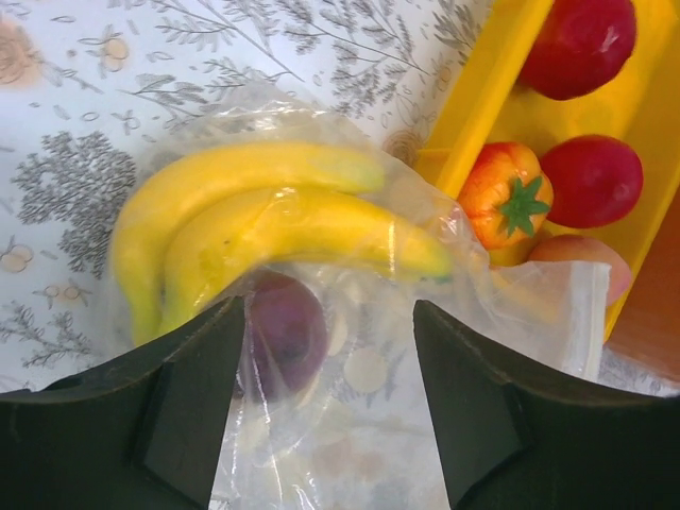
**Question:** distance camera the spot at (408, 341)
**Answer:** ~0.343 metres.

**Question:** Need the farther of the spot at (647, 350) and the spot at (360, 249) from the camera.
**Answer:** The spot at (647, 350).

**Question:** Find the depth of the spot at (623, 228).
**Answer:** ~0.389 metres.

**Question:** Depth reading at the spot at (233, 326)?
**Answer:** ~0.136 metres.

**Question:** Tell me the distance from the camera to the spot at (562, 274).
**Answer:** ~0.182 metres.

